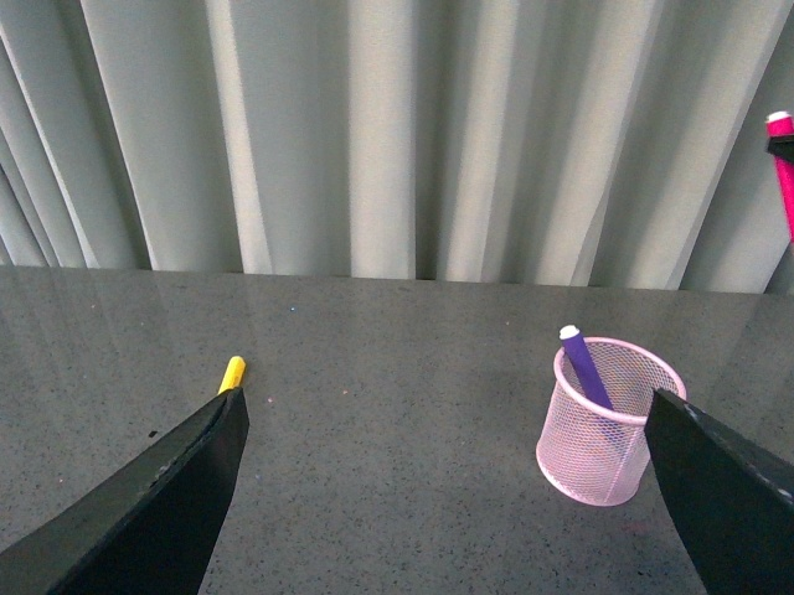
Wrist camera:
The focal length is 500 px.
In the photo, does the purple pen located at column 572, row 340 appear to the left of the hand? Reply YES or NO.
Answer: NO
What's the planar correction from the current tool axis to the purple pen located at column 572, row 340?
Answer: right by 12.0 centimetres / down by 13.3 centimetres
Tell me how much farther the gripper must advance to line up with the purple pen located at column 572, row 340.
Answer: 22.2 centimetres
